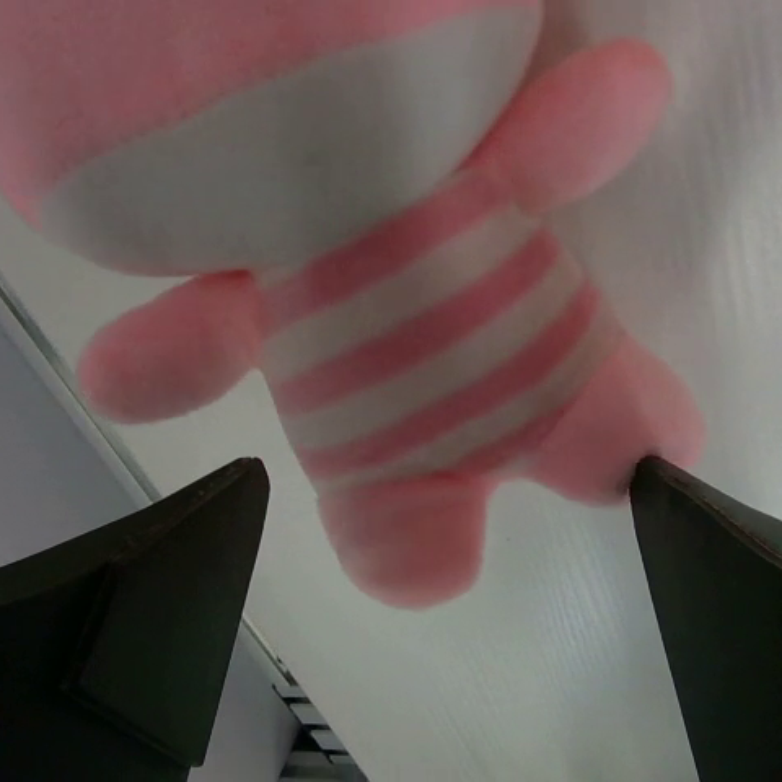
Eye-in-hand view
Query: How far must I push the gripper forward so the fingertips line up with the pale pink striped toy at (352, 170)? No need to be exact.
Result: 2 cm more.
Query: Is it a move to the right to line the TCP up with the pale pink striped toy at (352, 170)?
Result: No.
